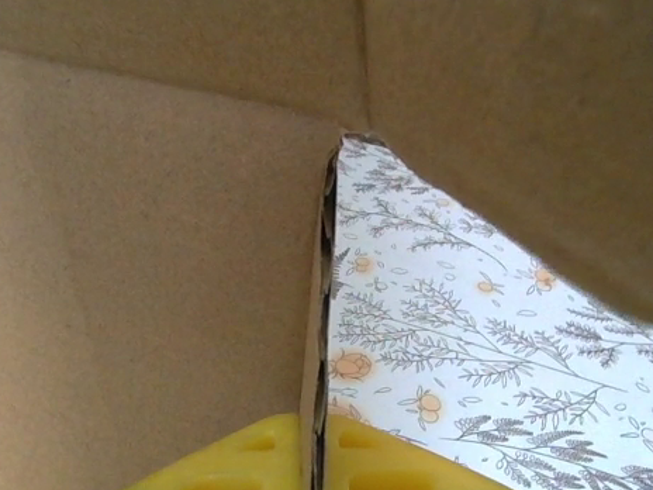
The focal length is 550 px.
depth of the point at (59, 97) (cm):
7.7
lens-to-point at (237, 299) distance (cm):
8.7
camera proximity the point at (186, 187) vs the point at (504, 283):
point at (186, 187)
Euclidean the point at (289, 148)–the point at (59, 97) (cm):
3.5
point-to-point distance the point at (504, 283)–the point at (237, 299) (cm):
29.8
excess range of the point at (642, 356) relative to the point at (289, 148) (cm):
24.1
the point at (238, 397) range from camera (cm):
9.6
